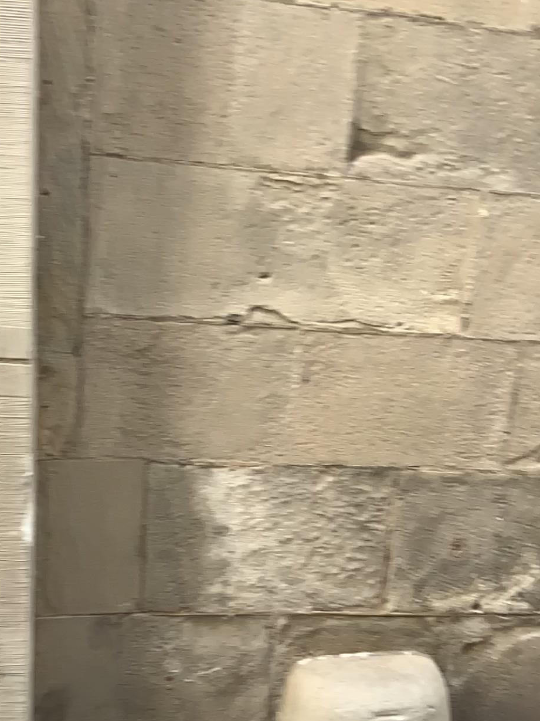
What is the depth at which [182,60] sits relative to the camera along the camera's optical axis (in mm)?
1807

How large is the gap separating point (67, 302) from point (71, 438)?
0.28 meters

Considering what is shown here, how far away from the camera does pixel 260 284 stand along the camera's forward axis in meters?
1.92

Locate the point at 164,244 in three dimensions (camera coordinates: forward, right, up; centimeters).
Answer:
(186, -21, 23)

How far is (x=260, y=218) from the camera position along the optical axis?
189cm

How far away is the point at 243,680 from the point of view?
2.07 metres

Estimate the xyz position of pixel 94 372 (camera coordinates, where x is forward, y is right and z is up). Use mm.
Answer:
(1877, -356, -24)

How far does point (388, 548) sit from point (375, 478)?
0.17 m

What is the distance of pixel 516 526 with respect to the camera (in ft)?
7.09

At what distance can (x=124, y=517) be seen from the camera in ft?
6.37

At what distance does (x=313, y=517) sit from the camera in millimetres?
2041

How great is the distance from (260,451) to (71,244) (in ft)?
1.90

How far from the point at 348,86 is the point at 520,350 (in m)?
0.67

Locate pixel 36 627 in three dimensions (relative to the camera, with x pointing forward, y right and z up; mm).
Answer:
(1939, -498, -569)

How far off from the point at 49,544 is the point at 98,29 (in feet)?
3.32

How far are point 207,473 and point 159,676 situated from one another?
48cm

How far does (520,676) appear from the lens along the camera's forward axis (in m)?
2.24

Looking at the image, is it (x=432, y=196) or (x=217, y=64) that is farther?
(x=432, y=196)

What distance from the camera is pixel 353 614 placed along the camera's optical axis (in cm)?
210
